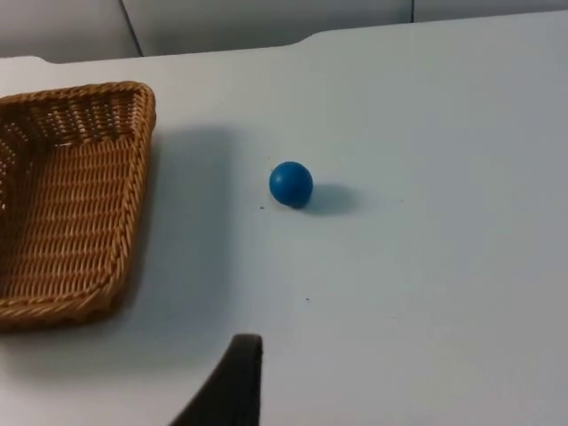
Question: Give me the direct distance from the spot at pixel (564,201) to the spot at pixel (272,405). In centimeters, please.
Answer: roughly 33.2 centimetres

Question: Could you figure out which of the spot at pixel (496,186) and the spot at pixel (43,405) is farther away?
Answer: the spot at pixel (496,186)

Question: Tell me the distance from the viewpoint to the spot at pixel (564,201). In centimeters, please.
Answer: roughly 51.2 centimetres

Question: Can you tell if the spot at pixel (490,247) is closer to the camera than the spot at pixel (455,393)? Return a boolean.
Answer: false

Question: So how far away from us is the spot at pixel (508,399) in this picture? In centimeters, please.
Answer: roughly 39.0 centimetres

